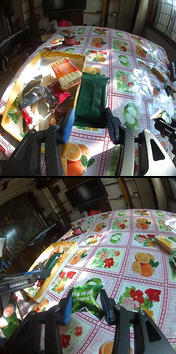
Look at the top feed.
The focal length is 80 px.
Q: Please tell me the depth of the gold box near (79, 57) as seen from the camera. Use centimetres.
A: Depth: 27.3 centimetres.
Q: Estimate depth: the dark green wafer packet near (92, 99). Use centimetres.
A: 12.3 centimetres.
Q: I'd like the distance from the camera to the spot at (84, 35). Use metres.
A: About 0.423 metres from the camera.
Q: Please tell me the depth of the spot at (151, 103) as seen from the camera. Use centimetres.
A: 21.1 centimetres from the camera.
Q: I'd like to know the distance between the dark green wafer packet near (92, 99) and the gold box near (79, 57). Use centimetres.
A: Around 19.8 centimetres.
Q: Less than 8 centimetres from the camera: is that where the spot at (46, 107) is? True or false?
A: false
